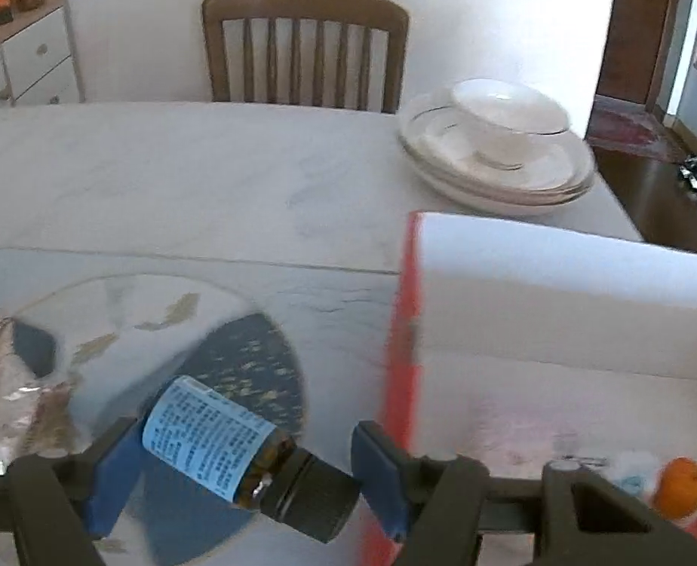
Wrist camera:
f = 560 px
mat pixel: (186, 328)
bowl (x, y): (497, 146)
pixel of the small brown bottle: (213, 445)
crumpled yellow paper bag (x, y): No crumpled yellow paper bag visible
dist point (501, 462) to point (23, 228) (centimeters): 45
lens-to-point (61, 529) distance (centimeters): 6
estimated depth of the chair @ (305, 40) (centimeters): 119
